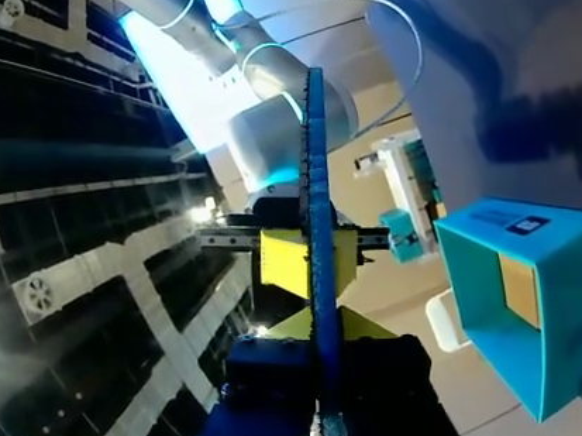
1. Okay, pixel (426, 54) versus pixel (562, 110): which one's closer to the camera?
pixel (562, 110)
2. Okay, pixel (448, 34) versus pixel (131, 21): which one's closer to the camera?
pixel (448, 34)
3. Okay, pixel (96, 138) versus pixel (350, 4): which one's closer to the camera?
pixel (350, 4)
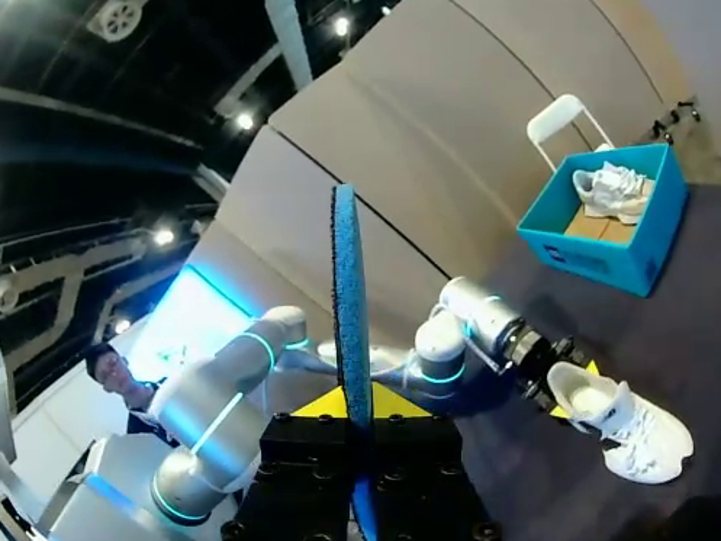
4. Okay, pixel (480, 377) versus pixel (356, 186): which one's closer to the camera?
pixel (480, 377)
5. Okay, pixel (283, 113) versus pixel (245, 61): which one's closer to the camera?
pixel (283, 113)
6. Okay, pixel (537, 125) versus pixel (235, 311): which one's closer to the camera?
pixel (537, 125)
